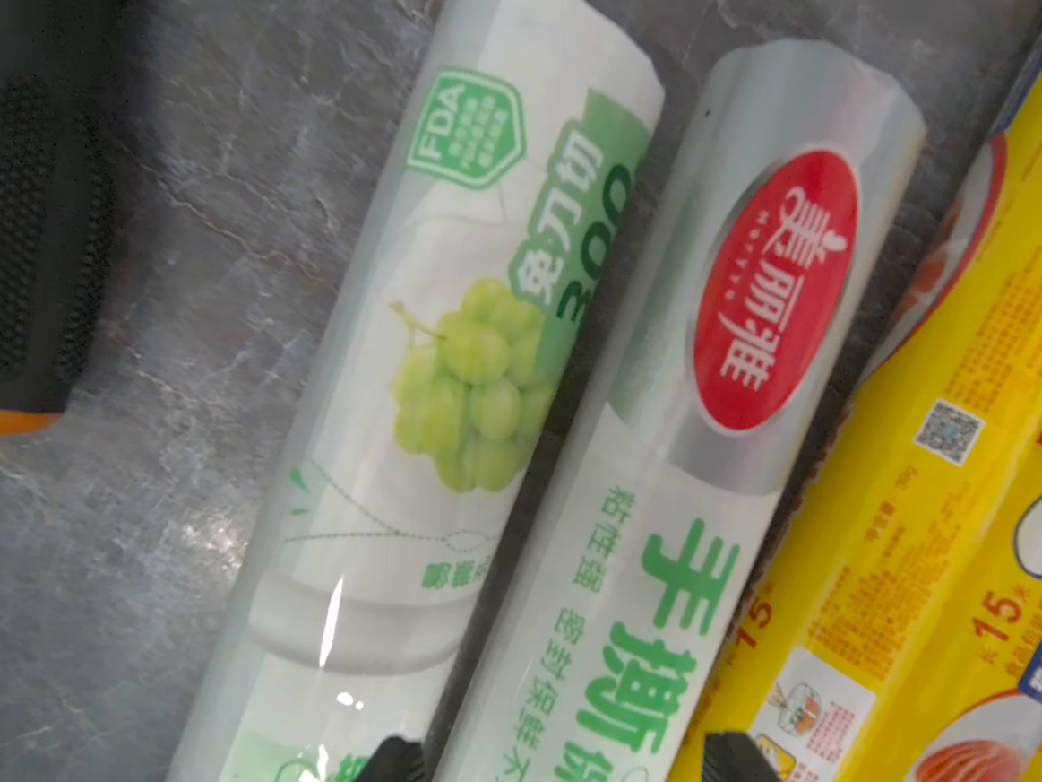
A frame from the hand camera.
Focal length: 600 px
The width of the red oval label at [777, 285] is 2.6 cm.
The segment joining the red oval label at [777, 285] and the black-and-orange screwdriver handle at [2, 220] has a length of 14.7 cm.
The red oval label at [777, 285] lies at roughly 11.8 cm from the camera.
